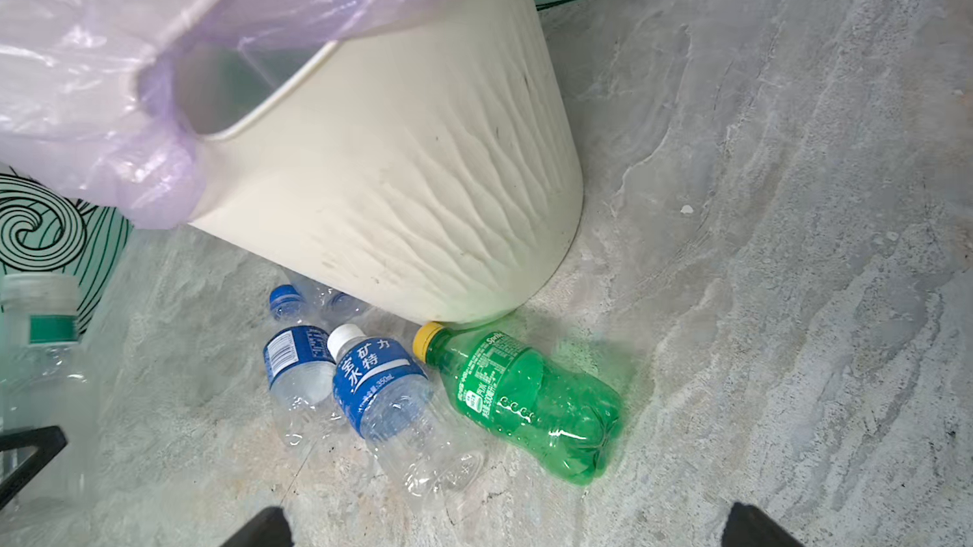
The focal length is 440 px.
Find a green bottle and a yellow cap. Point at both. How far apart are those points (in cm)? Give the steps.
Green bottle: pixel (555, 410), depth ≈ 26.5 cm
Yellow cap: pixel (429, 328), depth ≈ 33.8 cm
Difference across the image ≈ 9.6 cm
Depth difference = 33.8 − 26.5 = 7.3 cm
Straight-line distance = √(difference across the image² + depth difference²) = √(9.6² + 7.3²) = 12.1 cm
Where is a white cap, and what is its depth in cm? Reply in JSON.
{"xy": [346, 333], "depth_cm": 37.1}
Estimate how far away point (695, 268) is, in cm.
31.7
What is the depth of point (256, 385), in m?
0.452
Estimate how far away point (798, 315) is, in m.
0.281
